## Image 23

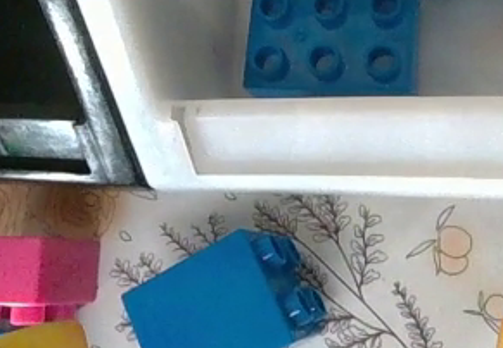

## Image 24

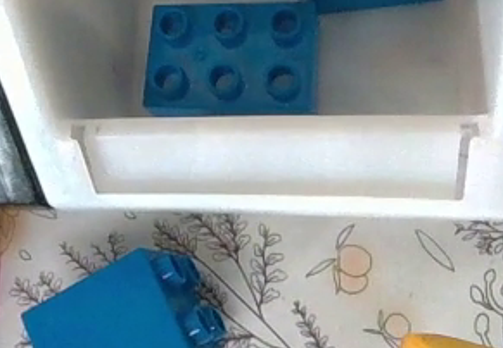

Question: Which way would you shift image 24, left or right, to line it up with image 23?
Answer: Right.

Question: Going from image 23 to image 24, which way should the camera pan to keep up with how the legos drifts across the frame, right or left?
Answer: Left.

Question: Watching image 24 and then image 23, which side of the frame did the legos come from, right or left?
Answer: Left.

